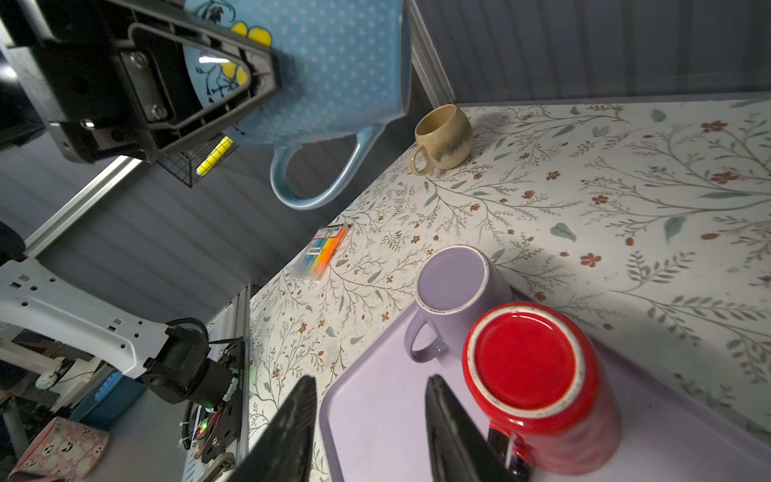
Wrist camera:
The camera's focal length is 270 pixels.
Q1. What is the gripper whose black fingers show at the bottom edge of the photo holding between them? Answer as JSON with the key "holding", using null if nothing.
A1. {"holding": null}

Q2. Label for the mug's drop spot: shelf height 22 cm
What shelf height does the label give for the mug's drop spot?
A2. 22 cm

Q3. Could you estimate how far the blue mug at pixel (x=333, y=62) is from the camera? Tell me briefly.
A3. It's 12.5cm away.

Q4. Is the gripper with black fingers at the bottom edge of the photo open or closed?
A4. It is open.

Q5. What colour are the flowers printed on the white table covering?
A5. The flowers are reddish-brown.

